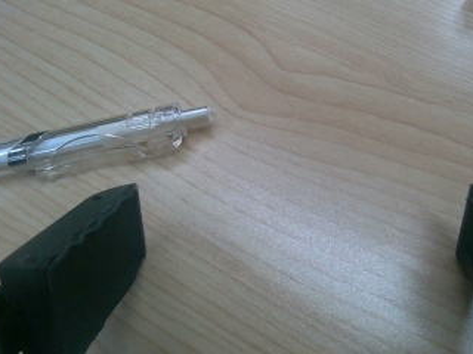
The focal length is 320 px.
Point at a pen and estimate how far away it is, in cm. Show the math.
Location: (132, 136)
Edges: (81, 126), (89, 166)
Span in pixels = √((89 − 81)² + (166 − 126)²) = 41 px
Actual span ≈ 1.4 cm
Distance = focal length × actual span ÷ span in pixels = 320 × 1.4 ÷ 41 = 10.9 cm
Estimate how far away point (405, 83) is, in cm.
12.6
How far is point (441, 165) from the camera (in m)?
0.11
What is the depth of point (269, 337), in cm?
8.6
